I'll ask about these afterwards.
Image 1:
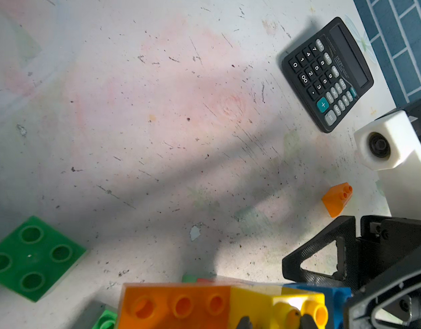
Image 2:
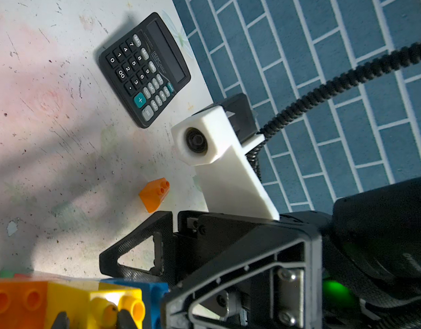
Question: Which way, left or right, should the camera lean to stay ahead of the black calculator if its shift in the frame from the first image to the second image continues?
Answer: Left

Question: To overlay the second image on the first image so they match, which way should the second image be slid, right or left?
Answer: Right

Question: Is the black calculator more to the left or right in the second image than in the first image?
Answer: Left

